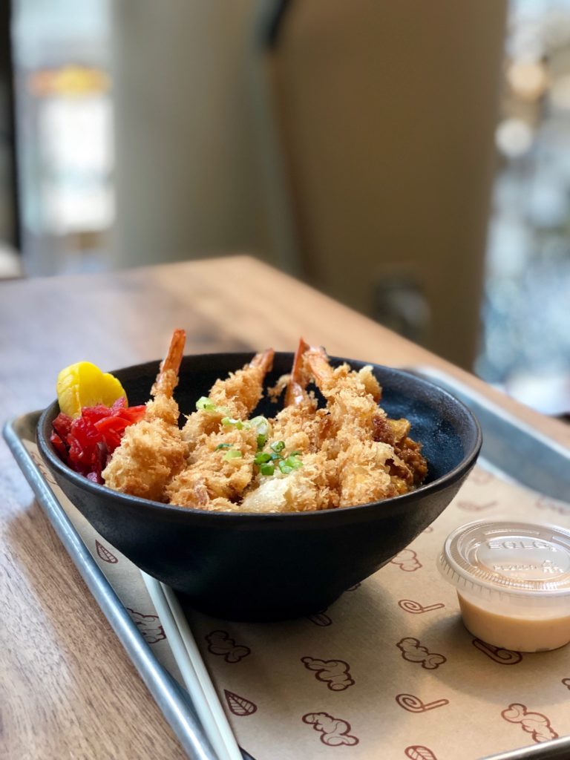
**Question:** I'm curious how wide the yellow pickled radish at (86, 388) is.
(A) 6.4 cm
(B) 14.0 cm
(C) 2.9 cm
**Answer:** C

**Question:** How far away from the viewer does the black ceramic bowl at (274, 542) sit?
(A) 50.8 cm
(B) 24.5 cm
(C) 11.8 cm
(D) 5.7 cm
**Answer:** A

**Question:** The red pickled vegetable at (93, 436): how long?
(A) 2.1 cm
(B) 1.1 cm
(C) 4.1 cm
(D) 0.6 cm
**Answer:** C

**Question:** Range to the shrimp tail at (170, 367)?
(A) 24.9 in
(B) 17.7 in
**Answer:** A

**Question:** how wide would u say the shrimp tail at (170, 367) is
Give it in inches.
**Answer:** 0.3 in

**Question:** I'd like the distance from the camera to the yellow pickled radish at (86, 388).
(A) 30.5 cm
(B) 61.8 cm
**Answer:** B

